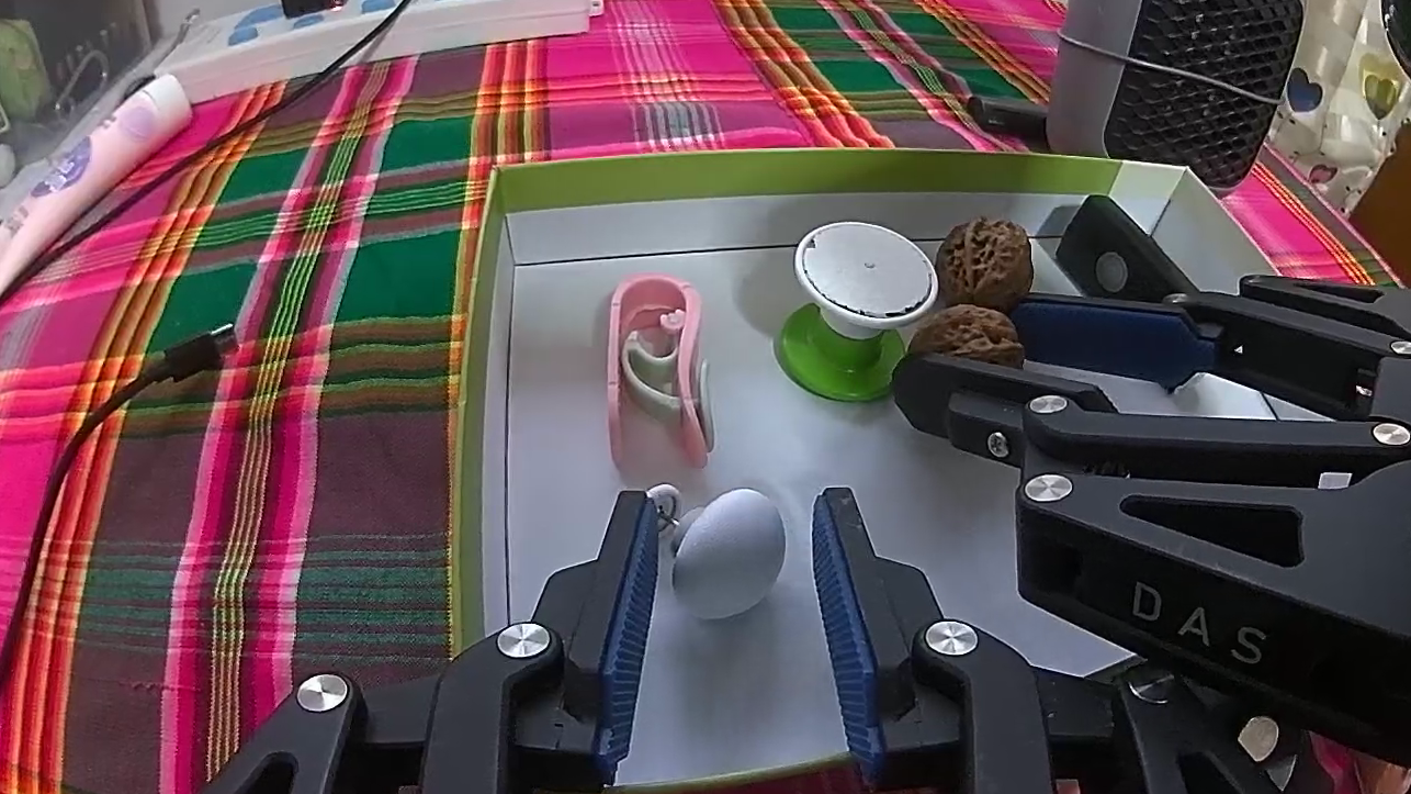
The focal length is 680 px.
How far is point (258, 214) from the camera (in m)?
0.202
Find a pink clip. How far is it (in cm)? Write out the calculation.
Pixel: (668, 381)
Edge pixels: (606, 373), (705, 370)
Span in pixels = sqrt((705 - 606)**2 + (373 - 370)**2) = 99 px
Actual span ~ 2.2 cm
Depth = focal length * actual span / span in pixels = 680 * 2.2 / 99 = 15.1 cm
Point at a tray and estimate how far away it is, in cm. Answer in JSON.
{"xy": [735, 699], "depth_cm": 11.6}
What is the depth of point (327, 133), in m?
0.243
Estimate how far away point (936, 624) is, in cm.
8.0
